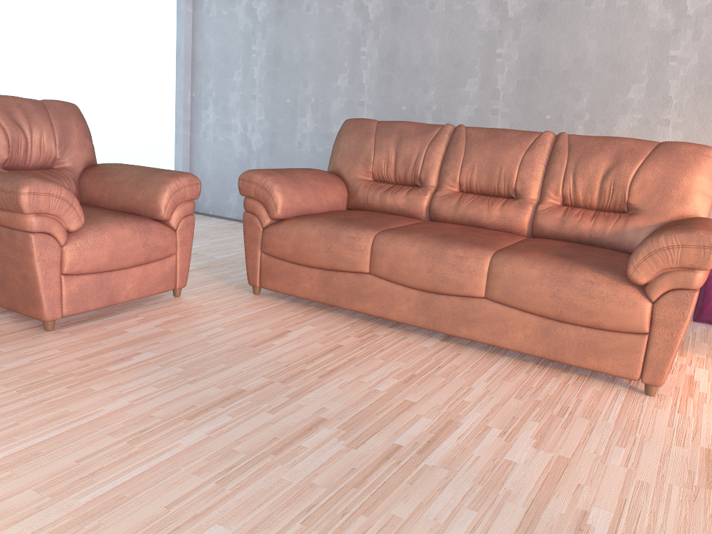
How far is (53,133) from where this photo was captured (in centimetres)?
303

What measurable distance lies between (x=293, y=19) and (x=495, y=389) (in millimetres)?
3692

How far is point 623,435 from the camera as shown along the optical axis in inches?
79.0

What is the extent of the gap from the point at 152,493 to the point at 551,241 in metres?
2.10

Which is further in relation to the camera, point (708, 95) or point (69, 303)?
point (708, 95)

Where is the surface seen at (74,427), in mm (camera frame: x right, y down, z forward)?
(-813, 464, 1779)

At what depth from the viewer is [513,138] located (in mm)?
3225

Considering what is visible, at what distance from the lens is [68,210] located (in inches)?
96.4

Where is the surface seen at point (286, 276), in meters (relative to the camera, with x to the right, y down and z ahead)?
(-0.35, 0.05, 3.11)

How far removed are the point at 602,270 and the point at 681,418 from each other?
597 mm

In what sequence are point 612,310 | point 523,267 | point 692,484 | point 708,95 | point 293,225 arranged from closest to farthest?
point 692,484
point 612,310
point 523,267
point 293,225
point 708,95

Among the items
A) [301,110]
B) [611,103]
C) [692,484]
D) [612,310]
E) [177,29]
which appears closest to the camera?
[692,484]

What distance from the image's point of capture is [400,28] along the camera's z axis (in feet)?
14.6

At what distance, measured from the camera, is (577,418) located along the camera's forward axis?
83.0 inches

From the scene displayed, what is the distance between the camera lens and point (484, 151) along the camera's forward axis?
128 inches

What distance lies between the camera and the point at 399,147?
3.48 meters

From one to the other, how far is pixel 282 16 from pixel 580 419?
4.03 metres

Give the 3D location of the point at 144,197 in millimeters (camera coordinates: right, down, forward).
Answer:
(-1000, -328, 2923)

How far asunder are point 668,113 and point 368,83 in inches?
81.4

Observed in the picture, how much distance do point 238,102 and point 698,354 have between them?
157 inches

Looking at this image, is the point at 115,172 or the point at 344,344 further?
the point at 115,172

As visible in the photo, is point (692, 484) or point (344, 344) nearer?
point (692, 484)

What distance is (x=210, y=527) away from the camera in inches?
55.1
